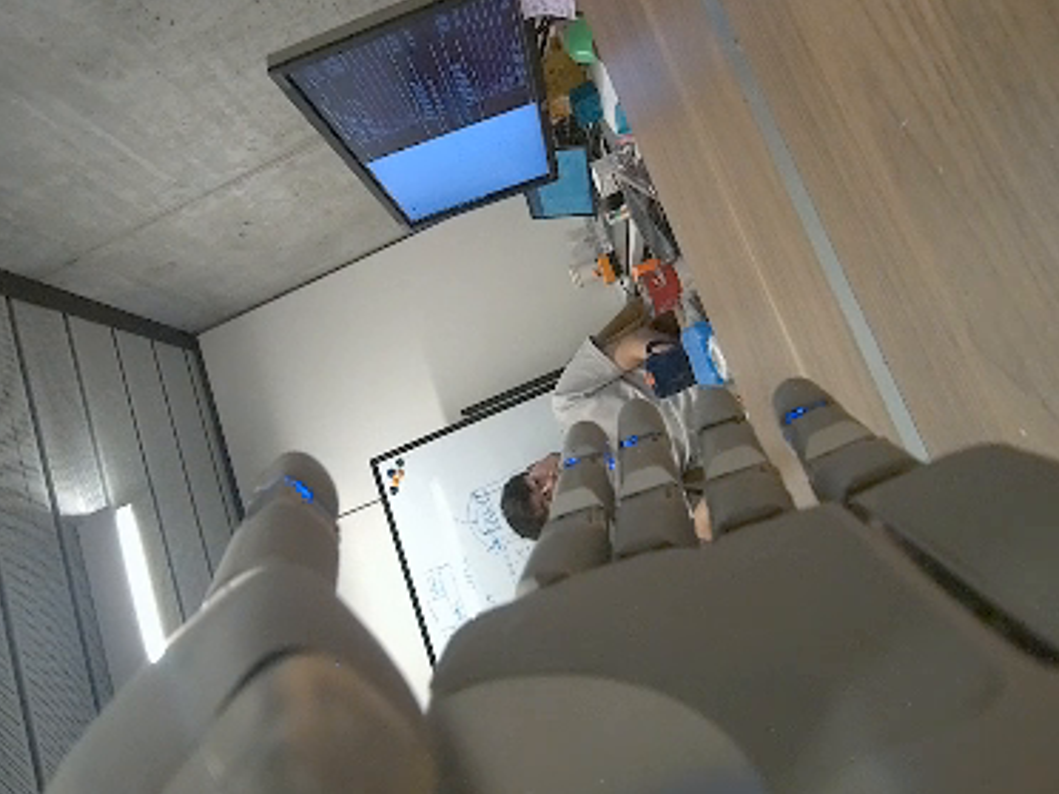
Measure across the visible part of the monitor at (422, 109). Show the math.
Physical size: about 36.1 cm
Edge pixels: (332, 142), (538, 69)
Size in pixels = sqrt((538 - 332)^2 + (142 - 69)^2) = 219 px
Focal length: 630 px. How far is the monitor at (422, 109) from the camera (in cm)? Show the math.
Depth = focal length * physical size / size in pixels = 630 * 36.1 / 219 = 103.8 cm
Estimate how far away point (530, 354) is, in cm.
246.2
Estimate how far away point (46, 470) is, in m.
1.740
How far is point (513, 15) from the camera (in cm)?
89.0
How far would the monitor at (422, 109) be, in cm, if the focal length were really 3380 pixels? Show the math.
Depth = focal length * physical size / size in pixels = 3380 * 36.1 / 219 = 557.2 cm
